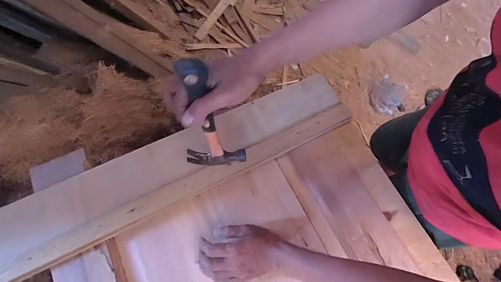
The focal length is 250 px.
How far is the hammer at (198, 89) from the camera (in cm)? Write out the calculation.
Edges: (197, 57), (213, 165)
Physical span parallel to the image plane ≈ 15.7 cm
Span in pixels = √((213 − 197)² + (165 − 57)²) = 109 px
Depth = focal length × physical span / span in pixels = 250 × 15.7 / 109 = 36.0 cm
